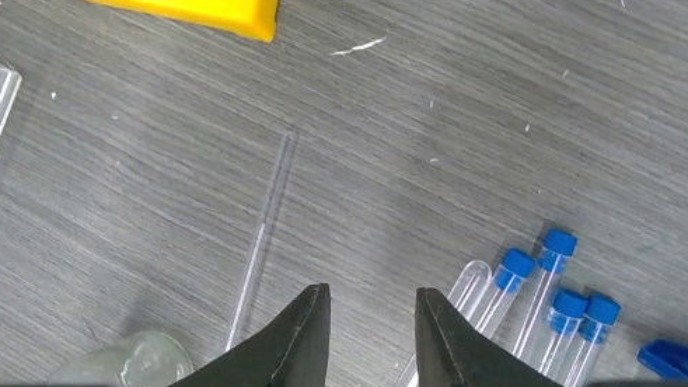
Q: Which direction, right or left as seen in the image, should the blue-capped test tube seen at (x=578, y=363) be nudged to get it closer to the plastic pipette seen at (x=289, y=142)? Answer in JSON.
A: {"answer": "left"}
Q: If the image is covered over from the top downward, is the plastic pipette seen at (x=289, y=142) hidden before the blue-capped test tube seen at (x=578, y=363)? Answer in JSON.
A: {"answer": "yes"}
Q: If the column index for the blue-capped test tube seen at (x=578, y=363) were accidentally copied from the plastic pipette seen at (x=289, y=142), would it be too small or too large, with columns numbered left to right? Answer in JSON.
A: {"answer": "too small"}
